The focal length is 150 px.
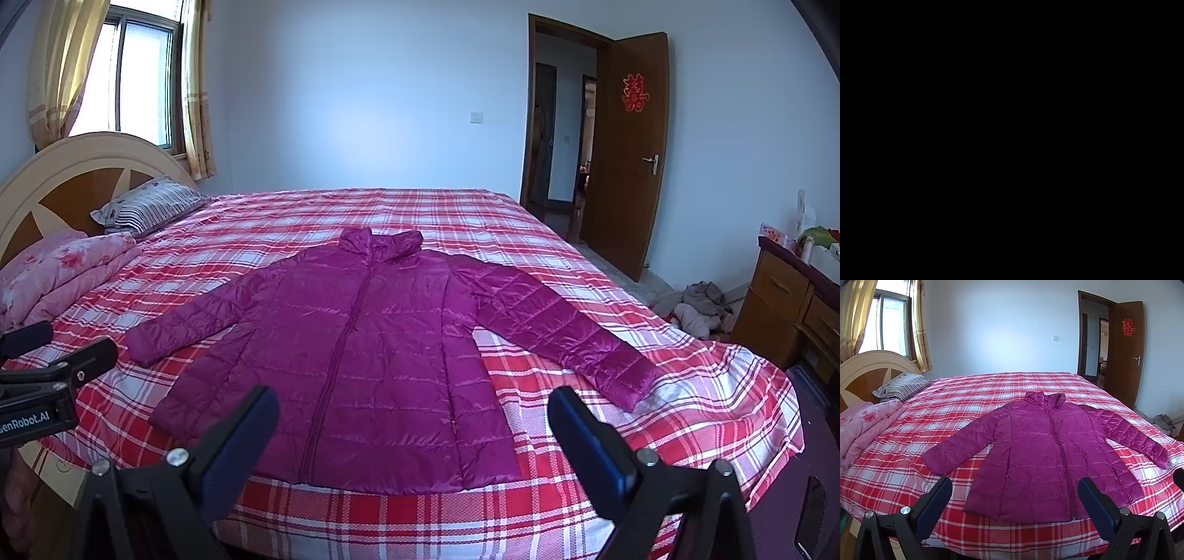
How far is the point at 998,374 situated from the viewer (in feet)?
5.101

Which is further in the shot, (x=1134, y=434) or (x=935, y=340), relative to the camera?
(x=935, y=340)

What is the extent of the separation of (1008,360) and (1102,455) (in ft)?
7.087

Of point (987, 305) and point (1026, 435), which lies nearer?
point (1026, 435)

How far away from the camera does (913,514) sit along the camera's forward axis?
58 millimetres

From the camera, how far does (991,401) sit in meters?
0.846

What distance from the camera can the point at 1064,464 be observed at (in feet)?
1.175

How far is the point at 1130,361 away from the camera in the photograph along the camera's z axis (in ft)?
5.466

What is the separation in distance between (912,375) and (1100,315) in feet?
14.017

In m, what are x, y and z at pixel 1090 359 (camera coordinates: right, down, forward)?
(2.013, -1.596, 3.374)

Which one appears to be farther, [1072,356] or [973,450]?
[1072,356]

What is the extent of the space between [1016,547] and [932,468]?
0.296 meters

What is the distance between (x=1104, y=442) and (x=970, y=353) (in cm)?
228.2

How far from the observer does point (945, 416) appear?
0.709m

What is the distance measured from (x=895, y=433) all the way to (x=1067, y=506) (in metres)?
0.783

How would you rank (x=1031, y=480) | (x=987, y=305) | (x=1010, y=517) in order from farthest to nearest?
(x=987, y=305)
(x=1031, y=480)
(x=1010, y=517)

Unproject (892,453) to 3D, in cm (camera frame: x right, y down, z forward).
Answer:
(-47.5, 12.1, 45.3)

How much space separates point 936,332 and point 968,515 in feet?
8.613

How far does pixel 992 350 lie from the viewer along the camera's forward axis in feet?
7.131

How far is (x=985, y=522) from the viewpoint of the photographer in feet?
0.842

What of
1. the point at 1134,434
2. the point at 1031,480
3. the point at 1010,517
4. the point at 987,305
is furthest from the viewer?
the point at 987,305

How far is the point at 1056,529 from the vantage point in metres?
0.235

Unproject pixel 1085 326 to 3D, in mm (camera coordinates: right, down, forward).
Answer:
(1788, -2373, 2937)
